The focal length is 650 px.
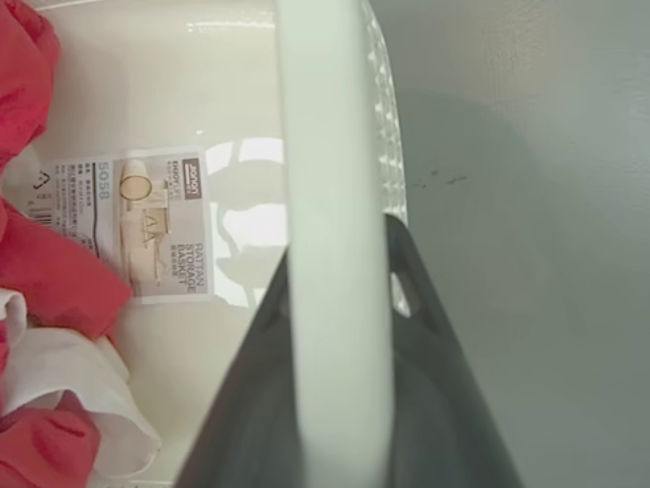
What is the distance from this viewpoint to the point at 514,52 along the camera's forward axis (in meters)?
0.33

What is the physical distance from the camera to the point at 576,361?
0.35 metres

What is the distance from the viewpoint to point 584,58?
0.32m

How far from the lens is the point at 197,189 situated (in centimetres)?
24.8

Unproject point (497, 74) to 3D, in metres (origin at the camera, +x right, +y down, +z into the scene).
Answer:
(0.091, -0.089, 0.333)

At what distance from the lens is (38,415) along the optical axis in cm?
20.2

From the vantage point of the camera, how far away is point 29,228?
22.0 centimetres

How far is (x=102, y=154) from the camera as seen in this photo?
0.828 ft

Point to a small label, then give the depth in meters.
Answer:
[136,221], 0.250 meters

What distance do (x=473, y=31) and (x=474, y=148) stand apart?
6.2cm

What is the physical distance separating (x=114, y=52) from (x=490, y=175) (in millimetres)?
196

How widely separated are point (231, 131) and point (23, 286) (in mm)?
88

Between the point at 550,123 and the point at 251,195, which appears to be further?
the point at 550,123

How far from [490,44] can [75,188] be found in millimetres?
215

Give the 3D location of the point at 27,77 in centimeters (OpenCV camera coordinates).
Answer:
(-9.2, -5.2, 20.7)

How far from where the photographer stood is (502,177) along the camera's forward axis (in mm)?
340
